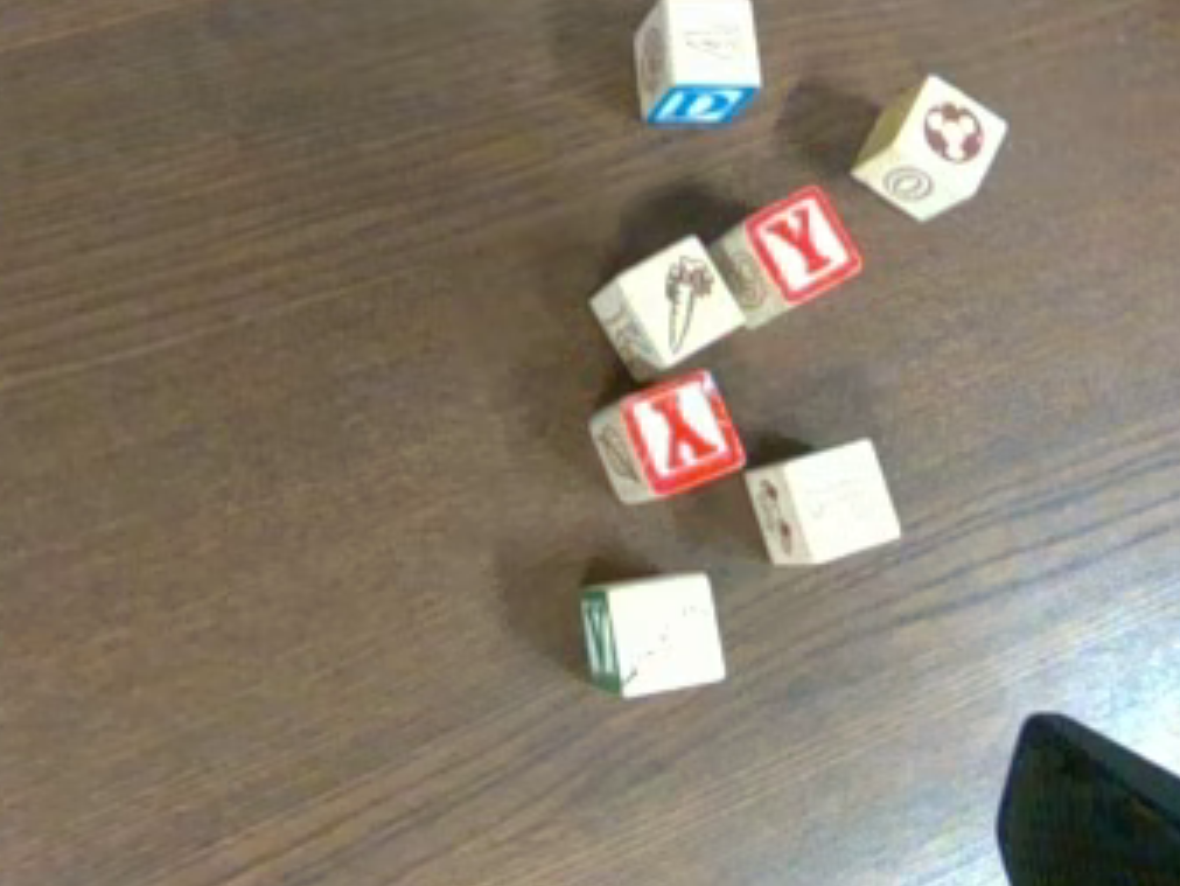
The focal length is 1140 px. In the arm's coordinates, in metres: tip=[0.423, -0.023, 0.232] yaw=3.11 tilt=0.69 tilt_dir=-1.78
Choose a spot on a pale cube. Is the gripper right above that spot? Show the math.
Pale cube: at (649, 614)
Spot straight below the gripper: (329, 676)
Error right in the image ≈ 0.087 m
Error up in the image ≈ 0.019 m
Image right, in the arm's axes = (cos(yaw), sin(yaw)) = (cos(3.11), sin(3.11)) = (-1.000, 0.032)
Image up, in the arm's axes = (-sin(yaw), cos(yaw)) = (-0.032, -1.000)
Move = error right × image right + error up × image up = 0.087 × (-1.000, 0.032) + 0.019 × (-0.032, -1.000) = (-0.088, -0.016) m
New position = tip + move = (0.423, -0.023) + (-0.088, -0.016) = (0.335, -0.039) m
Distance to move = √((-0.088)² + (-0.016)²) = 0.089 m
Lined up (within 0.02 m)? 0.089 ≥ 0.02, so no
